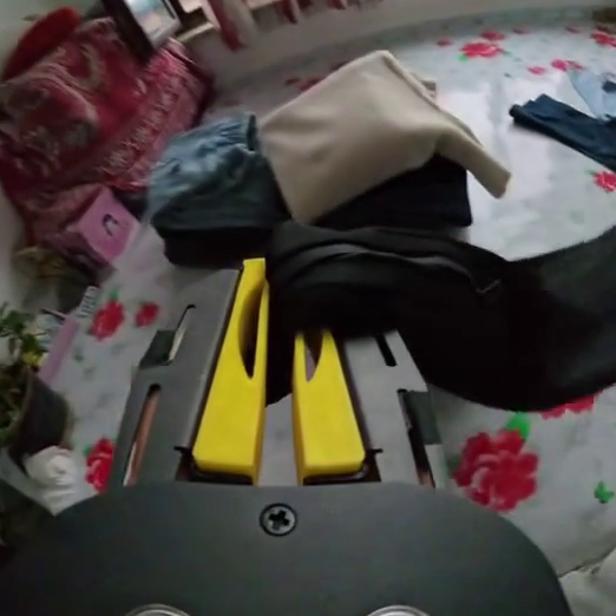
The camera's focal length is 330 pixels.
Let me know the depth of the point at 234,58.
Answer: Maybe 137.1 centimetres.
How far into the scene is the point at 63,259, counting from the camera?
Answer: The point at 63,259 sits about 98.6 centimetres away.
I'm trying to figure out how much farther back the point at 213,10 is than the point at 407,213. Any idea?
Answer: The gap is 53.6 centimetres.
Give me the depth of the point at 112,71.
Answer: 91.4 centimetres.
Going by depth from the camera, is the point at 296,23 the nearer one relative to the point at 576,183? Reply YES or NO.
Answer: NO
